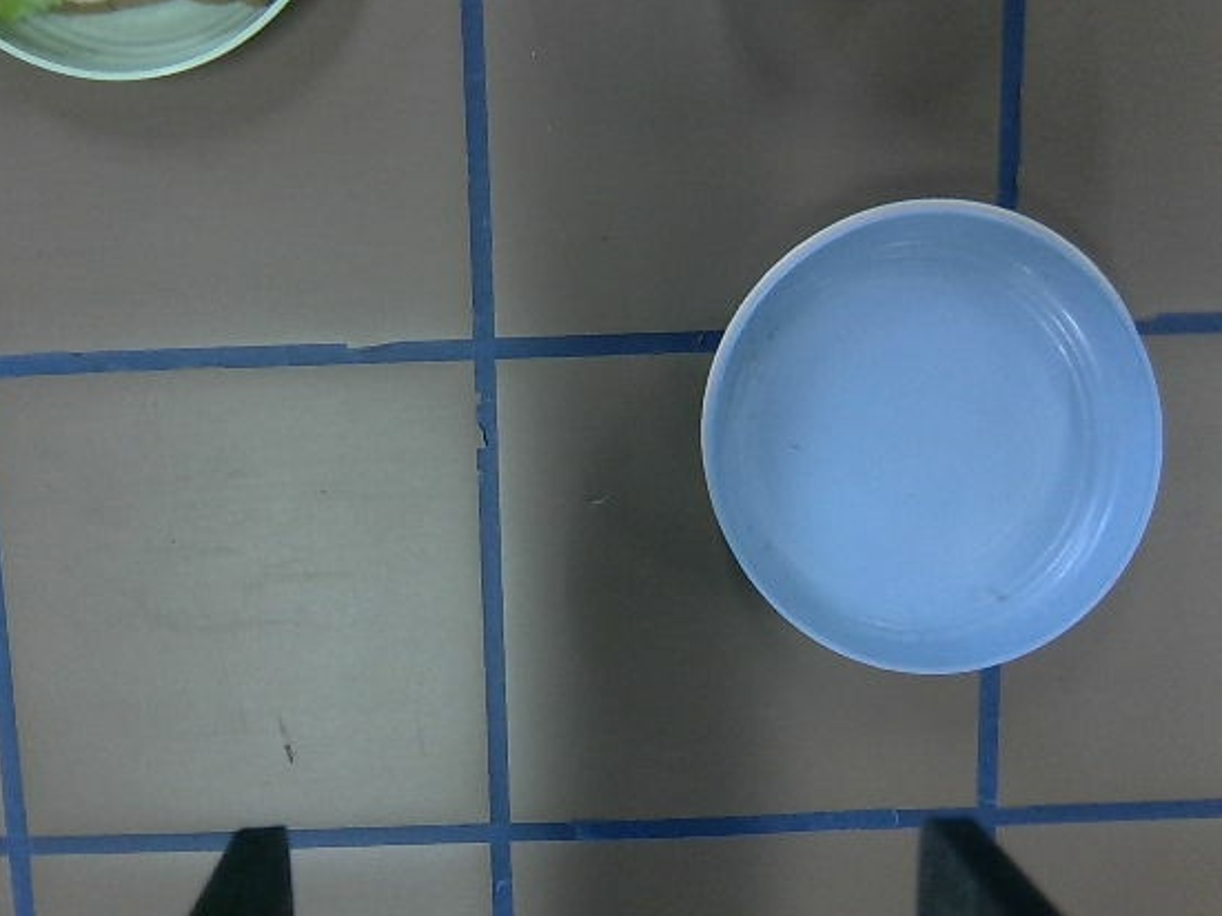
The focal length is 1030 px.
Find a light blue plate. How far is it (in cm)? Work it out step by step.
Pixel: (934, 426)
Opposite edges: (838, 225), (1027, 650)
Apparent span = sqrt((1027 - 838)^2 + (650 - 225)^2) = 465 px
True span ≈ 20.9 cm
Distance = focal length * true span / apparent span = 1030 * 20.9 / 465 = 46.3 cm
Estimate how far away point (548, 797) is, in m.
0.50
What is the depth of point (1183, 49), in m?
0.46
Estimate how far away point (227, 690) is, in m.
0.50
